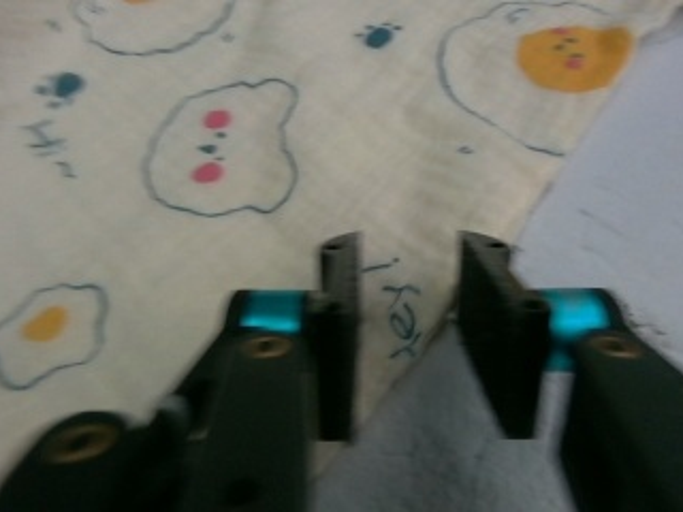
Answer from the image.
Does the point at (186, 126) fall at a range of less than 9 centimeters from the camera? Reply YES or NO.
NO
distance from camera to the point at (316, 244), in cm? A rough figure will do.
11 centimeters
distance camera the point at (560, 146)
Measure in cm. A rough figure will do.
13 centimeters
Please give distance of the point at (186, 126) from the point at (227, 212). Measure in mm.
46 millimeters
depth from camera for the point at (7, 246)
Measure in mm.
126 millimeters
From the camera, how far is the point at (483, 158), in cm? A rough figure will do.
13 centimeters
